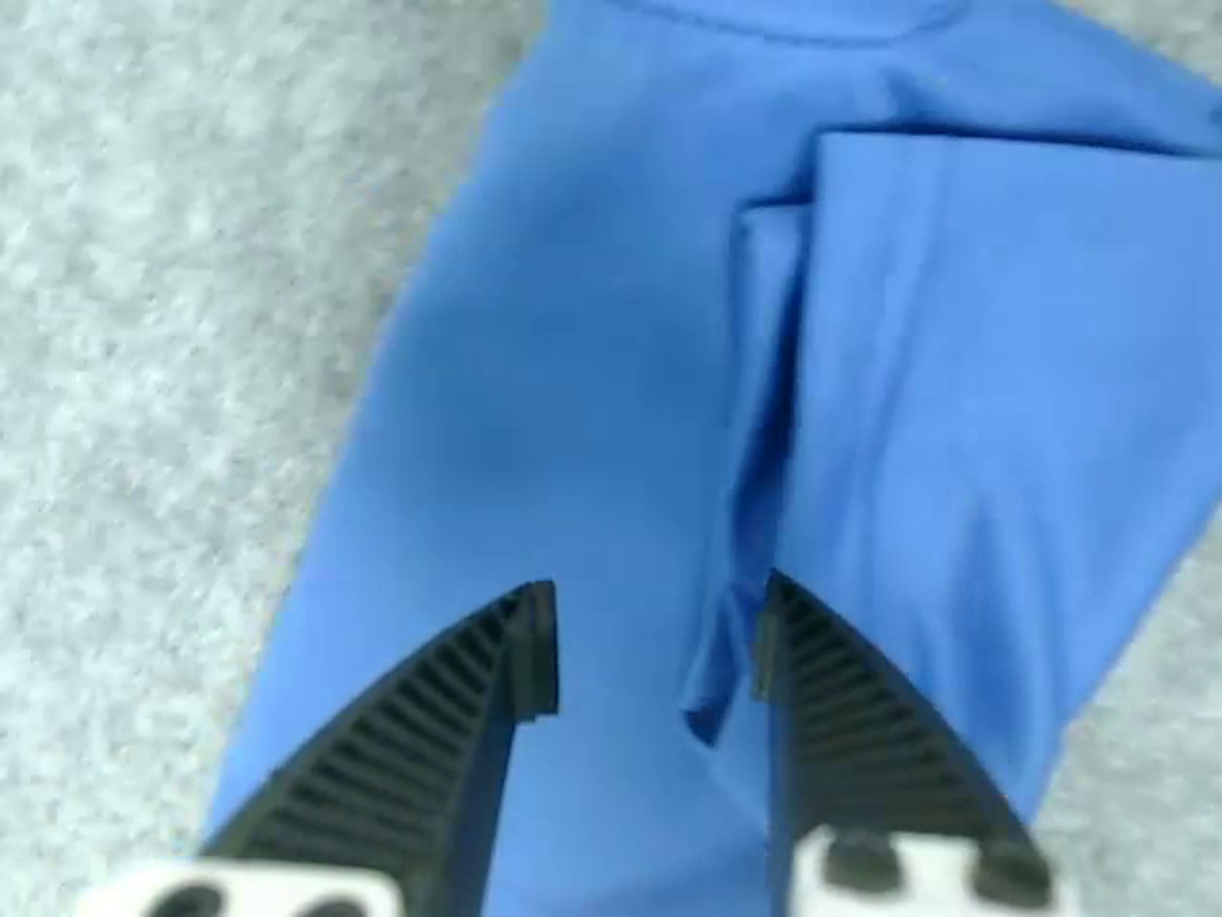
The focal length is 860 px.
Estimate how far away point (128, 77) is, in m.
0.167
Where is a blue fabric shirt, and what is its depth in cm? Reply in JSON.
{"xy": [833, 291], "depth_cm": 12.1}
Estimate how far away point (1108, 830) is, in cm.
15.0
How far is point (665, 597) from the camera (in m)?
0.152
